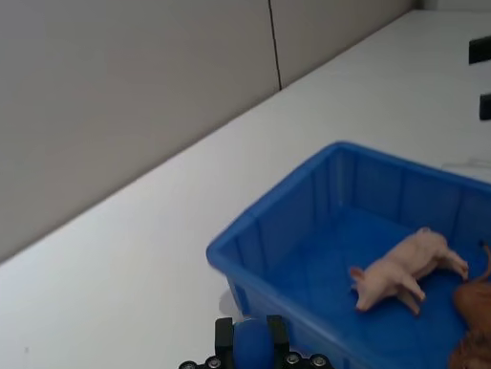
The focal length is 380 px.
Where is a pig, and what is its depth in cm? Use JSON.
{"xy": [422, 252], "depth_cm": 29.5}
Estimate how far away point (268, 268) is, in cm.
34.9
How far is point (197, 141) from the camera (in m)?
0.587
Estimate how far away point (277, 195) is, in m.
0.331
